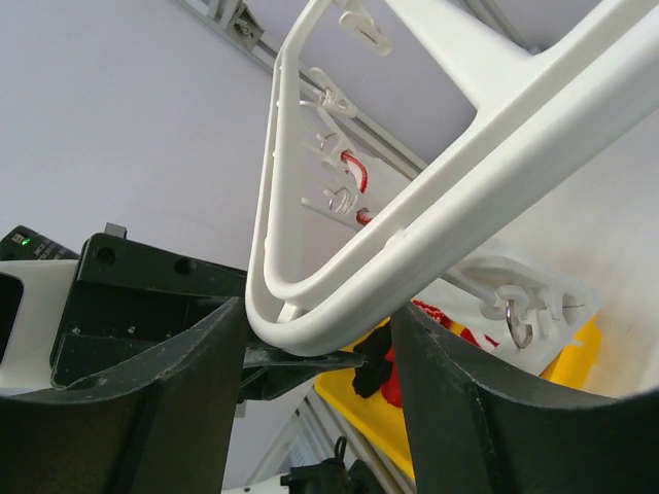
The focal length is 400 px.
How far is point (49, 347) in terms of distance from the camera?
0.174 m

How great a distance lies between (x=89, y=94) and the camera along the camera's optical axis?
53.9 cm

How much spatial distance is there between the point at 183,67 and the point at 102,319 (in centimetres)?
50.5

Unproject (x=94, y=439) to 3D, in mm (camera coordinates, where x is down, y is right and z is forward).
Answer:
(25, -30, 52)

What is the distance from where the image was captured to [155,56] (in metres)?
0.556

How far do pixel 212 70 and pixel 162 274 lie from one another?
501 mm

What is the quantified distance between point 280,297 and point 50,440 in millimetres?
82

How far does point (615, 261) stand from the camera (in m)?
0.448

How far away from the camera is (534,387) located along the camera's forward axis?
0.227ft

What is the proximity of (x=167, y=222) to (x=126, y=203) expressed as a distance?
63 millimetres

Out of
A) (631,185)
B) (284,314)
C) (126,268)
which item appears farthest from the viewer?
(631,185)

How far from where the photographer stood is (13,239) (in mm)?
227

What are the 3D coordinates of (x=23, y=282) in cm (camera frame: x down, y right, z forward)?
(1.4, -13.3, 17.3)

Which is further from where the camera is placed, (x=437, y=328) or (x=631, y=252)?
(x=631, y=252)

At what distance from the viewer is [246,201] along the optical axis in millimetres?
647

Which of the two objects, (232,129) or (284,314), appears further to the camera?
(232,129)

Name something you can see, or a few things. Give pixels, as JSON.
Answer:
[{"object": "hanger", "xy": [463, 197]}]

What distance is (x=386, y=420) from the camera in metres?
0.583
